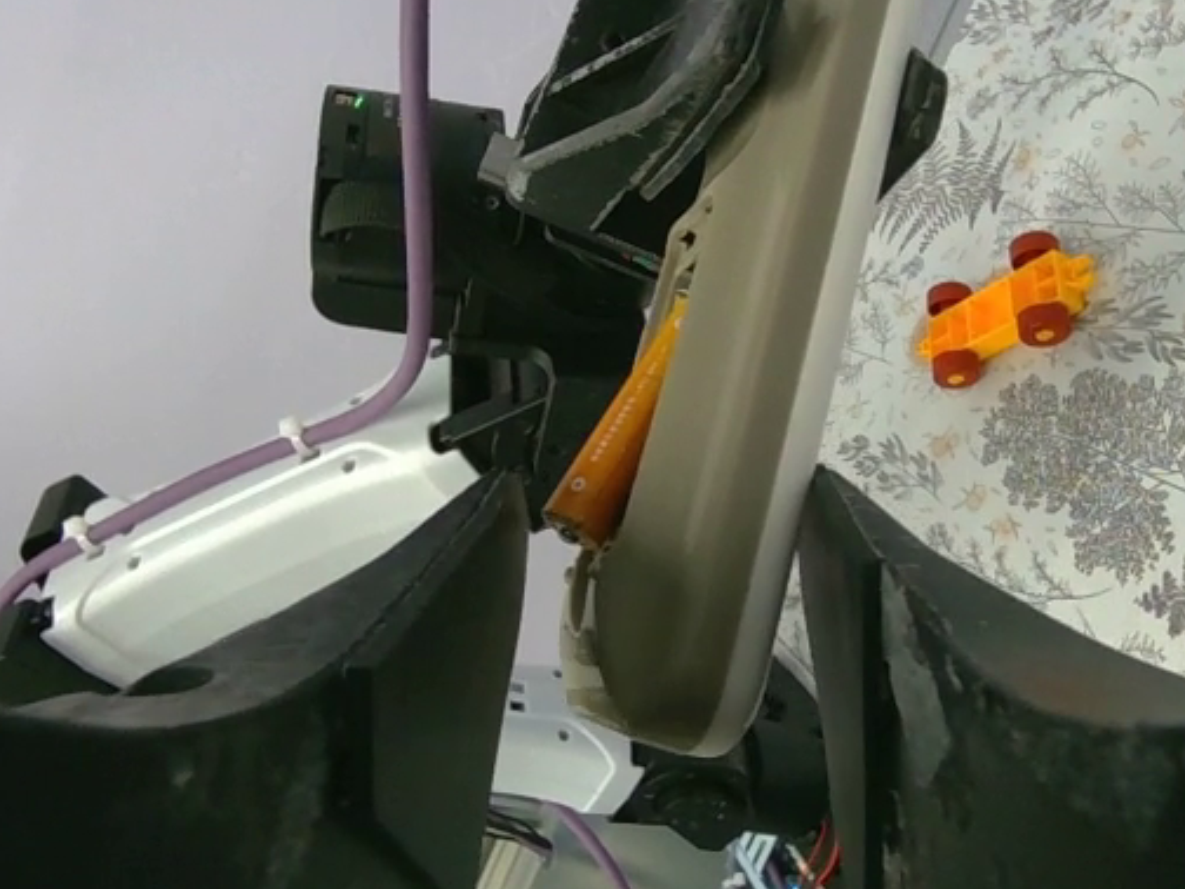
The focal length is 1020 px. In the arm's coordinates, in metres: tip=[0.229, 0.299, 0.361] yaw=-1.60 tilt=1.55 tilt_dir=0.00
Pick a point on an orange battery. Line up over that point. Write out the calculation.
Orange battery: pixel (591, 499)
Spot straight below the gripper: (660, 493)
Gap right in the image ≈ -0.005 m
Gap up in the image ≈ -0.001 m
Image right, in the arm's axes = (cos(yaw), sin(yaw)) = (cos(-1.60), sin(-1.60)) = (-0.029, -1.000)
Image up, in the arm's axes = (-sin(yaw), cos(yaw)) = (1.000, -0.029)
Move = gap right * image right + gap up * image up = -0.005 * (-0.029, -1.000) + (-0.001) * (1.000, -0.029) = (-0.001, 0.005) m
Goal = tip + move = (0.229, 0.299) + (-0.001, 0.005) = (0.228, 0.304) m
Length of the move = sqrt((-0.001)^2 + 0.005^2) = 0.005 m
Lined up before the move (within 0.02 m)? 0.005 < 0.02, so yes
